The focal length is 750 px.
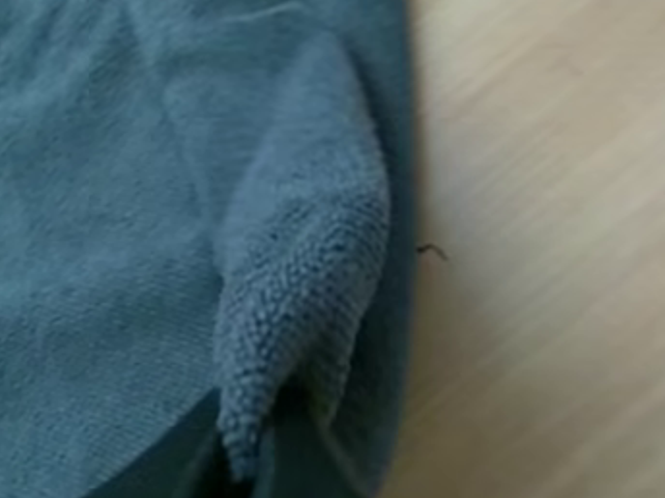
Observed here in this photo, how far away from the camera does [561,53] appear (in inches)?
9.33

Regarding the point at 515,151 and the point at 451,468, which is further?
the point at 515,151

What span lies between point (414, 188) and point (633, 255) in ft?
0.22

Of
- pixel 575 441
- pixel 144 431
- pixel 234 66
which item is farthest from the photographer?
pixel 234 66

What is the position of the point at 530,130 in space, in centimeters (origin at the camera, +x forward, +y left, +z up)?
(23.0, -6.2, 3.7)

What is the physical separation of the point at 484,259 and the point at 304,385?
0.11m

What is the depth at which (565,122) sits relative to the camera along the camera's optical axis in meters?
0.23

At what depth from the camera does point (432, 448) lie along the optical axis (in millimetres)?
205

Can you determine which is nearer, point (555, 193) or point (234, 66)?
point (555, 193)

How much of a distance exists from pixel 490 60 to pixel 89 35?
6.13 inches

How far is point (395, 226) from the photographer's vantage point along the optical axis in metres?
0.23

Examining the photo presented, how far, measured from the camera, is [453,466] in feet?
0.66

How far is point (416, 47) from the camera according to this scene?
0.837 feet

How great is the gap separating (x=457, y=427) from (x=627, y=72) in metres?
0.12

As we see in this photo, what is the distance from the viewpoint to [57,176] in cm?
26.7

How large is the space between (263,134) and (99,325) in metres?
0.08

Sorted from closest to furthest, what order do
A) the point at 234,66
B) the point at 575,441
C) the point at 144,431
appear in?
1. the point at 575,441
2. the point at 144,431
3. the point at 234,66

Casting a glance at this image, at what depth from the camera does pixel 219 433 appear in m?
0.10

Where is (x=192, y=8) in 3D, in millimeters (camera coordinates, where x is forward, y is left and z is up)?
(260, 49, 85)

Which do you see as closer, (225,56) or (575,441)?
(575,441)

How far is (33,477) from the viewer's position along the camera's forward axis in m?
0.22

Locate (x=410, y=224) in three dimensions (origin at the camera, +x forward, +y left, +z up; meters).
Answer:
(0.227, -0.024, 0.007)
